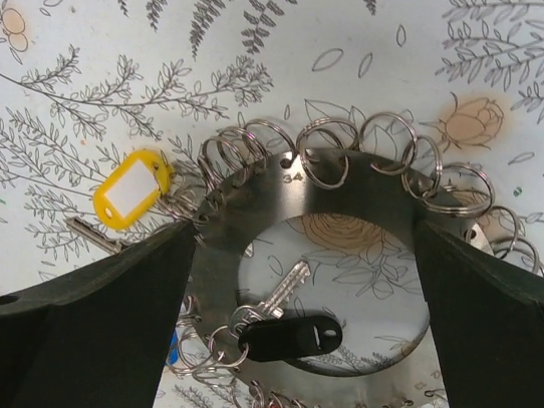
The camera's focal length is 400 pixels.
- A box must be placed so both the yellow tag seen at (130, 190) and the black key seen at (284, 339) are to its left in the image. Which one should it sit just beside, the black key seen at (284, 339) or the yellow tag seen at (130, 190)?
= the black key
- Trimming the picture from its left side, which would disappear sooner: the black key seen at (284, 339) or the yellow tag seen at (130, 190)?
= the yellow tag
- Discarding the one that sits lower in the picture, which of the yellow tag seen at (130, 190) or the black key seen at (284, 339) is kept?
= the yellow tag
